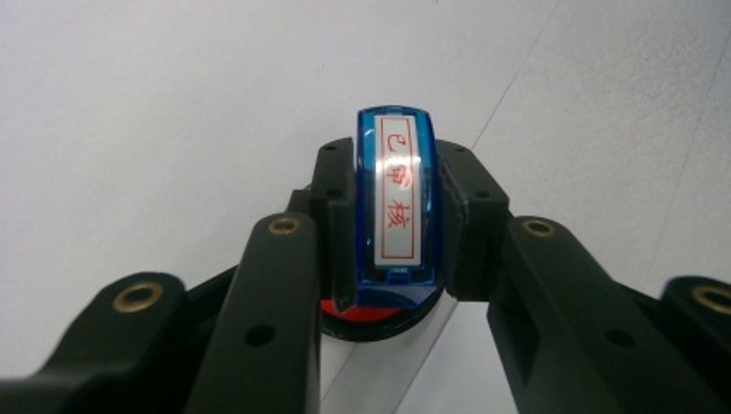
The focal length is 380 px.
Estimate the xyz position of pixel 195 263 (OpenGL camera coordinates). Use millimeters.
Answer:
(-70, -23, -153)

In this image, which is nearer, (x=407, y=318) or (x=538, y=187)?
(x=407, y=318)

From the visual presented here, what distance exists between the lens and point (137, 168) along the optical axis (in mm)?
167

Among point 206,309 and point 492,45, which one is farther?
point 492,45

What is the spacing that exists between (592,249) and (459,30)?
0.435ft

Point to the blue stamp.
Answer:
(395, 194)

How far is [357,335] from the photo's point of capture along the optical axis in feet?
0.441

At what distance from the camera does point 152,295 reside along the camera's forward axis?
0.063 meters

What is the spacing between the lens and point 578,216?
16.8cm

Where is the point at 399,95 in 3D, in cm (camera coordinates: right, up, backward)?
(1.7, 5.6, -18.8)

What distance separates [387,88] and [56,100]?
160mm

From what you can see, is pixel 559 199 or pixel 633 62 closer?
pixel 559 199

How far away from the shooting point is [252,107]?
0.181m

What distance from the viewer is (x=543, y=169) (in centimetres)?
17.6

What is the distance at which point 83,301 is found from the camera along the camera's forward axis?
0.477 feet

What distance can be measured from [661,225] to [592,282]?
0.142 metres

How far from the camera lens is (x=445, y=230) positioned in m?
0.092

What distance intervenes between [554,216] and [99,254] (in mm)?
195
